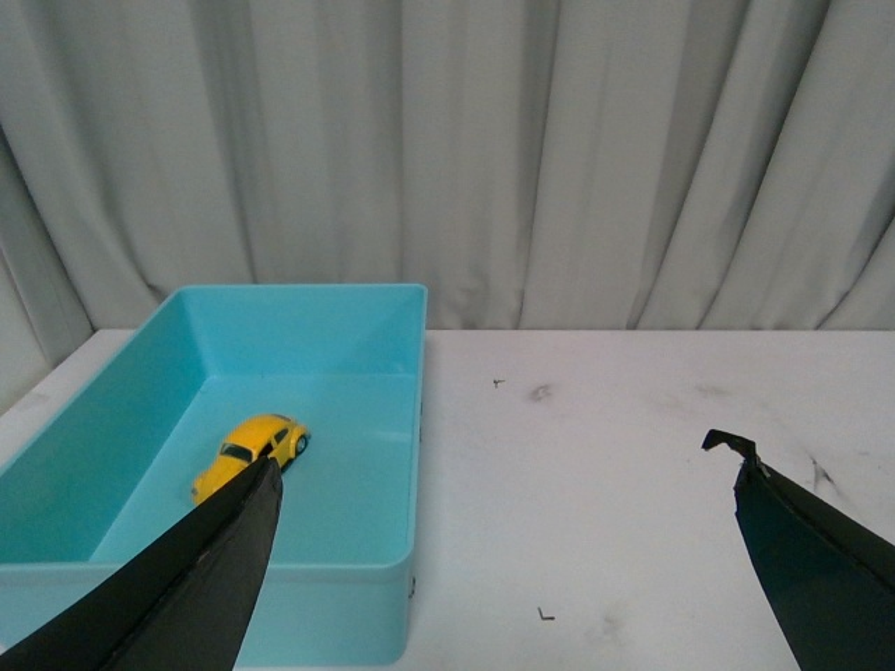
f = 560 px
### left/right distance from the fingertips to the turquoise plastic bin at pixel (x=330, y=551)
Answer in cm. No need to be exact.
Left by 9 cm

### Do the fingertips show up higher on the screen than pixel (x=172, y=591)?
Yes

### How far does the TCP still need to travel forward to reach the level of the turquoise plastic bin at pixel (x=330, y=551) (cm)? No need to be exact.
Approximately 19 cm

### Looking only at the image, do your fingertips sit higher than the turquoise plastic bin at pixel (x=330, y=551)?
Yes

